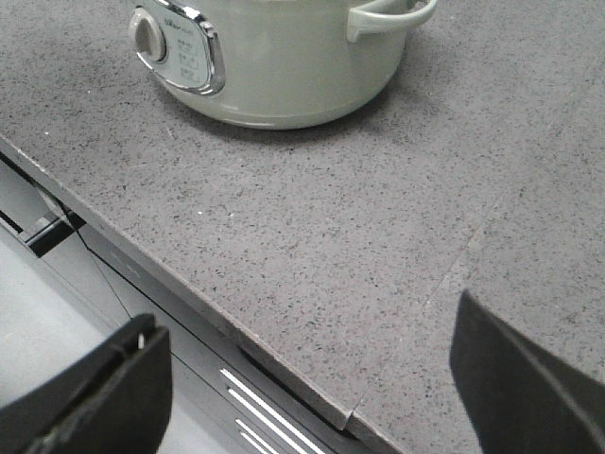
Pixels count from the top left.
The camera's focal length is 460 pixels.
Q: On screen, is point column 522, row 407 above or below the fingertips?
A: Point column 522, row 407 appears below the fingertips in the picture.
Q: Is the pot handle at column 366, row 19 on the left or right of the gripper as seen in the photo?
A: Confirmed: right.
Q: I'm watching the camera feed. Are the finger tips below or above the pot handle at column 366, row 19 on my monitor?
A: In the image, the finger tips are below the pot handle at column 366, row 19.
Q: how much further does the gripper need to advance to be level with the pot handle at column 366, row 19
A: Approx. 0.243 m.
